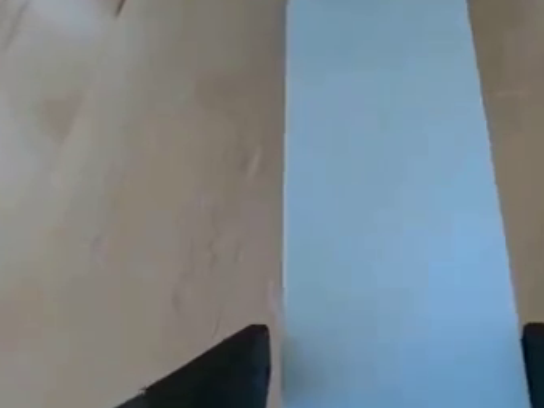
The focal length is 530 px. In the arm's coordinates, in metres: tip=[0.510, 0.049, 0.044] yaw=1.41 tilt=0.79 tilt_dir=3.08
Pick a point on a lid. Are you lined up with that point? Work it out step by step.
Lid: at (384, 301)
Where the gripper would land if lowered vertically: (401, 358)
Gap right in the image ≈ -0.003 m
Gap up in the image ≈ 0.012 m
Image right, in the arm's axes = (cos(yaw), sin(yaw)) = (cos(1.41), sin(1.41)) = (0.160, 0.987)
Image up, in the arm's axes = (-sin(yaw), cos(yaw)) = (-0.987, 0.160)
Move = gap right · image right + gap up · image up = -0.003 · (0.160, 0.987) + 0.012 · (-0.987, 0.160) = (-0.012, -0.001) m
Goal = tip + move = (0.510, 0.049) + (-0.012, -0.001) = (0.498, 0.048) m
Length of the move = √((-0.012)² + (-0.001)²) = 0.012 m
Lined up (within 0.02 m)? 0.012 < 0.02, so yes
